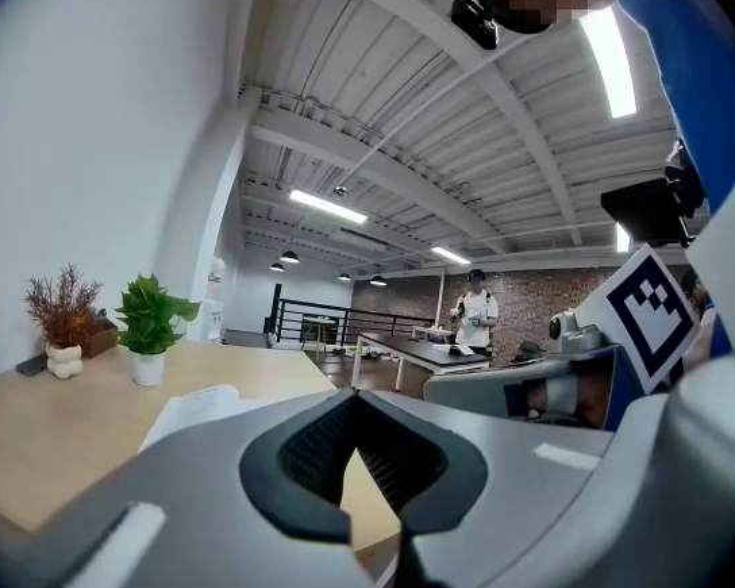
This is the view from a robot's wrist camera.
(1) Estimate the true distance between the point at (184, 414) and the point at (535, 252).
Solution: 5.19 m
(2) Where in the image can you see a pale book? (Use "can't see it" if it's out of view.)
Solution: (192, 411)
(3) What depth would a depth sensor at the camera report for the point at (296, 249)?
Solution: 5.47 m
